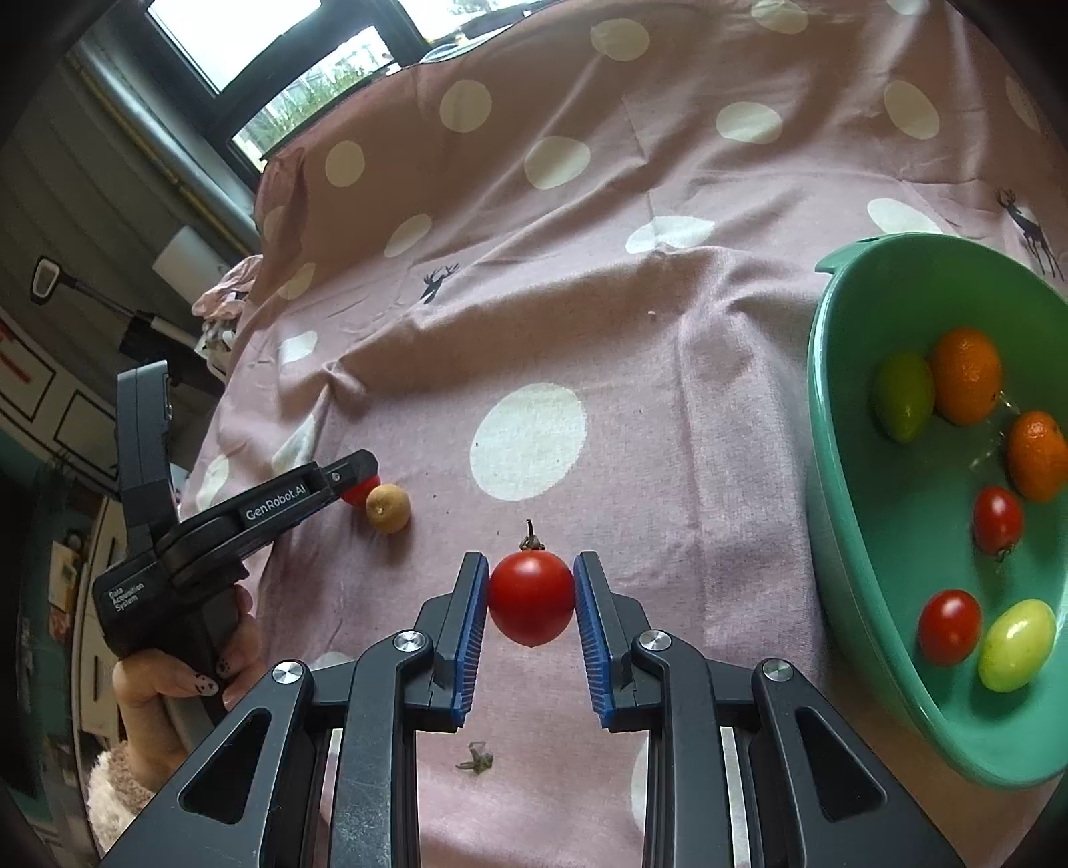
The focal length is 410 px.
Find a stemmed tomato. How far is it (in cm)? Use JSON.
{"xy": [532, 598], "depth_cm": 11.5}
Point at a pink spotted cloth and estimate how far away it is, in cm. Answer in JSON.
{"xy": [601, 281], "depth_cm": 21.6}
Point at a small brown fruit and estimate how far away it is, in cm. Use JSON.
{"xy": [388, 507], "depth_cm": 21.4}
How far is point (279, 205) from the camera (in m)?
0.443
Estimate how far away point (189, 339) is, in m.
0.958
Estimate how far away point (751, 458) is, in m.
0.139
